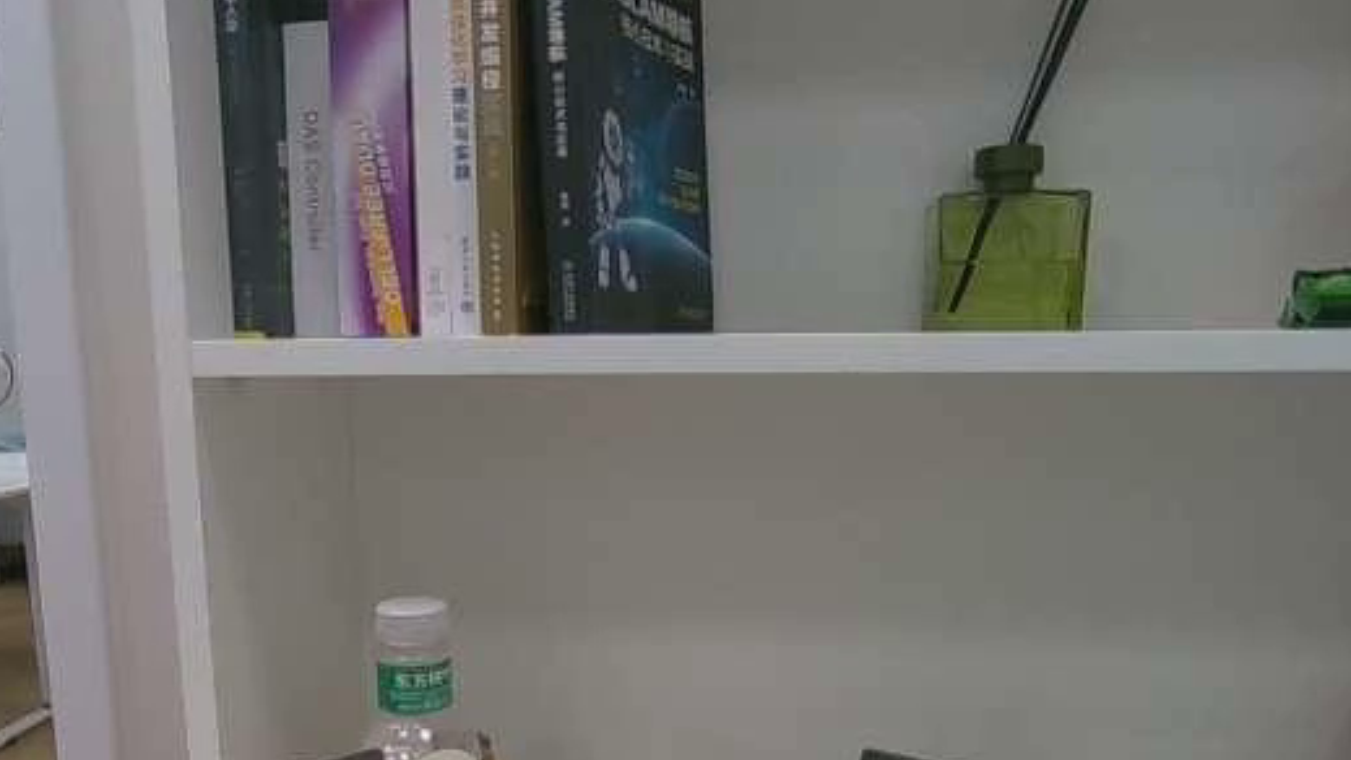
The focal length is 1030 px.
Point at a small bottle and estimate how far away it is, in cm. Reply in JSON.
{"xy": [1011, 235], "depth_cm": 63.8}
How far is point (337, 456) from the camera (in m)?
0.72
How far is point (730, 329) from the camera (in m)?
0.70
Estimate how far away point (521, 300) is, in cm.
52.7
